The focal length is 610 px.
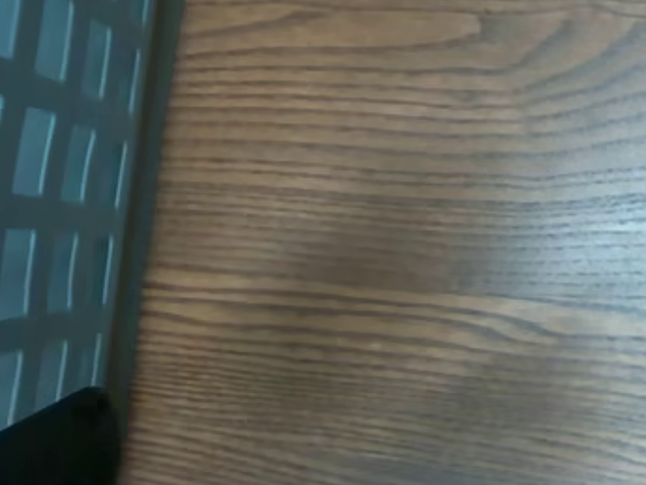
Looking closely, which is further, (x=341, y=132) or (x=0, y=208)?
(x=341, y=132)

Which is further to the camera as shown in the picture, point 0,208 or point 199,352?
point 199,352

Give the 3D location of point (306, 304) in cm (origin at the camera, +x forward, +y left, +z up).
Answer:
(27.1, 0.6, -2.7)

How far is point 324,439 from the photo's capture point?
0.873ft

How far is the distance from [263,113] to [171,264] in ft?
0.262

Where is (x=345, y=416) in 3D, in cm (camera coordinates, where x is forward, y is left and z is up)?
(26.4, -1.0, -7.3)

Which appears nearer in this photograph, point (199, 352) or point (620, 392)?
point (620, 392)

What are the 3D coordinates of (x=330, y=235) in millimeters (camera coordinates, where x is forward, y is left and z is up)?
(269, -4, 3)

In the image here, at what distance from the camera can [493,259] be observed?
9.75 inches

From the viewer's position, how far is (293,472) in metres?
0.269

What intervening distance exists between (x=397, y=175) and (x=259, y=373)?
0.105 m

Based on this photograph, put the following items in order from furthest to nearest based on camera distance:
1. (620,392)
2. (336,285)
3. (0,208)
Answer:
(336,285) → (620,392) → (0,208)

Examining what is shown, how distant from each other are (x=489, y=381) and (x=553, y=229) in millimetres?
68

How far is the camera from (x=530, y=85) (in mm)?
246

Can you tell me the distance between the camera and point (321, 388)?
0.877 feet

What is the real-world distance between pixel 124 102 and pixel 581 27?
18.6cm

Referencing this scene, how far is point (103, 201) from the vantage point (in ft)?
0.773

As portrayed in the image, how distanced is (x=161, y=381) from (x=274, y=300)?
2.46 inches

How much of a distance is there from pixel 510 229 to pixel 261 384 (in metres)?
0.126

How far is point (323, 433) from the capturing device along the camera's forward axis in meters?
0.266

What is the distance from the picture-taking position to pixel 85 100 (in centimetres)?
21.5

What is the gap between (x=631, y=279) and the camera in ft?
0.757

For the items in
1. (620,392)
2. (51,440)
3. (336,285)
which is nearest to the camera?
(51,440)
